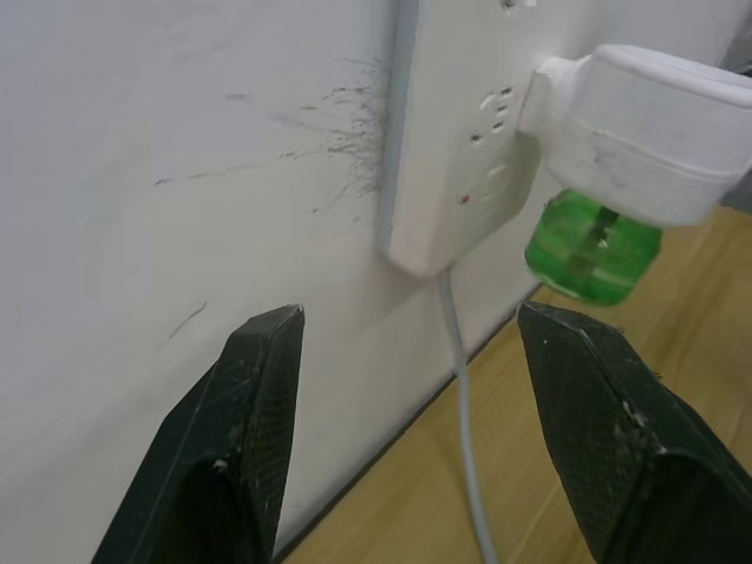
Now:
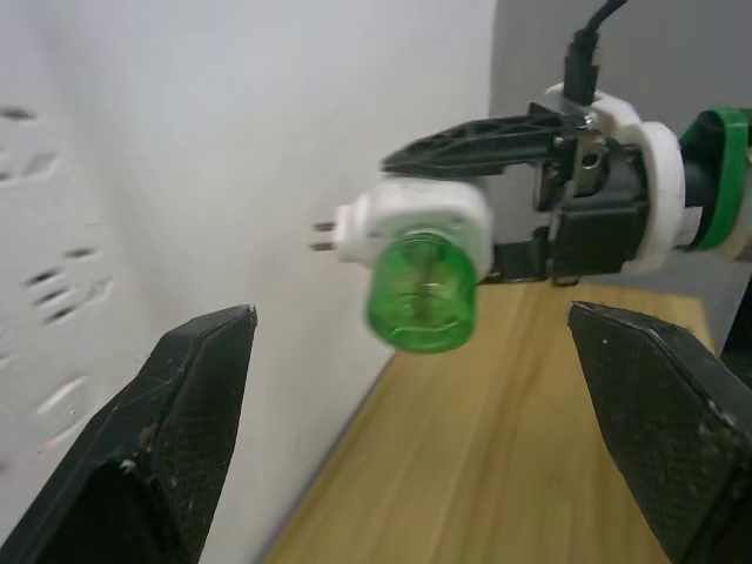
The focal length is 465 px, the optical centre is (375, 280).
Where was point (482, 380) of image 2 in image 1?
[645, 288]
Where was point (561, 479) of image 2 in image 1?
[713, 384]
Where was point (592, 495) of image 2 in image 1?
[742, 403]
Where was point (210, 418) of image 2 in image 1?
on the gripper
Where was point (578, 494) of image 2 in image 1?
[728, 398]
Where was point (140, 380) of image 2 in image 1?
on the gripper
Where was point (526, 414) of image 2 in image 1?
[687, 326]
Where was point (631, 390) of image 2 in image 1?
on the gripper
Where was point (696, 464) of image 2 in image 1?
on the gripper
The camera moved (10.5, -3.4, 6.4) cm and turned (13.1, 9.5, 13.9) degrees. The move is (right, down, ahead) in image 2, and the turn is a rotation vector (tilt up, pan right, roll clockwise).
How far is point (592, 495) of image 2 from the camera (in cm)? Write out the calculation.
In image 1: (742, 403)
Lens distortion: too large to triangulate
Estimated depth ~ 32.6 cm
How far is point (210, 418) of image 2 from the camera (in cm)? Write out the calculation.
In image 1: it moves with the camera, so can't triangulate
Estimated depth ~ 7.4 cm
